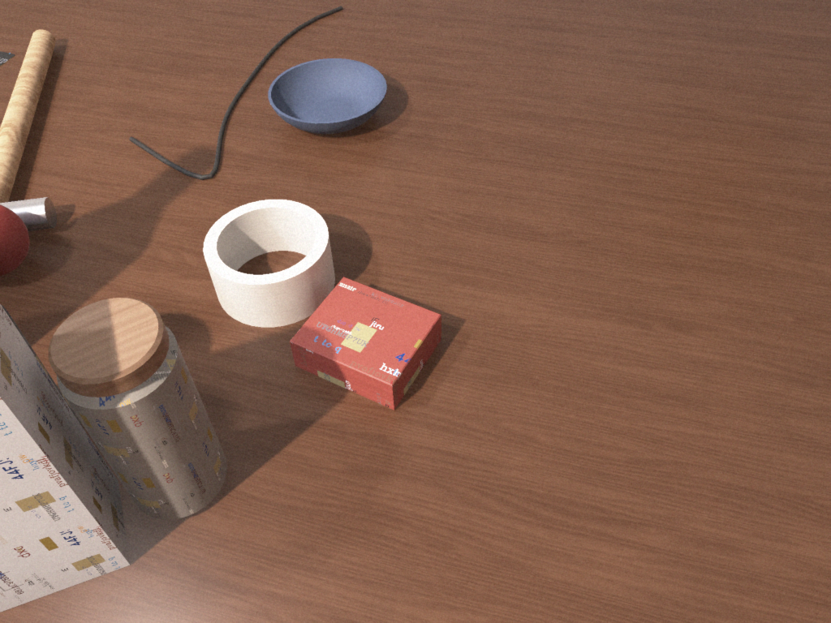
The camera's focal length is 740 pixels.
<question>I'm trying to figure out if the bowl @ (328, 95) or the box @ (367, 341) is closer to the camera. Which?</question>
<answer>box</answer>
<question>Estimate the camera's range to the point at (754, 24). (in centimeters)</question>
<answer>86.3</answer>
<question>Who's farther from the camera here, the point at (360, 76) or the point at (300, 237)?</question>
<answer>point at (360, 76)</answer>
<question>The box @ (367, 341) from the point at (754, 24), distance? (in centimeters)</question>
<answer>65.4</answer>
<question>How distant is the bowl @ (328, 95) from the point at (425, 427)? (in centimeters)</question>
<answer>42.1</answer>
